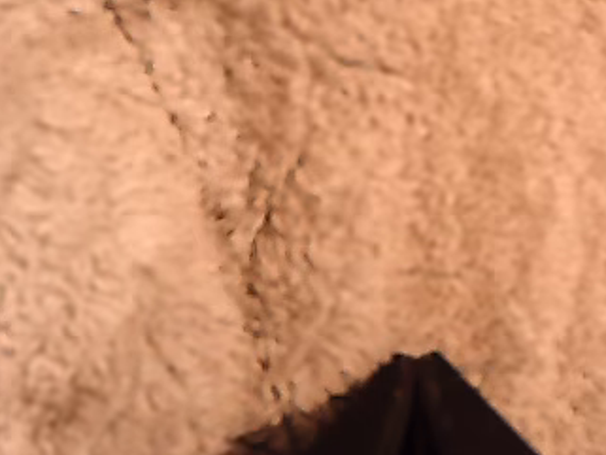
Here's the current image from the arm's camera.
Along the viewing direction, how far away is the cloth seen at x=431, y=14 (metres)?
Roughly 0.127 m from the viewpoint.
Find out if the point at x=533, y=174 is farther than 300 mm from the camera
No
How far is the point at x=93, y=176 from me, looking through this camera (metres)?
I'd estimate 0.105 m.
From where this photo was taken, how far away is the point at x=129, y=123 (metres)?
About 0.107 m.
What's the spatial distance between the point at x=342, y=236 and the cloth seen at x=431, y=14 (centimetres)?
I'd say 3.7 cm.
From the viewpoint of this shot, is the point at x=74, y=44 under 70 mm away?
No
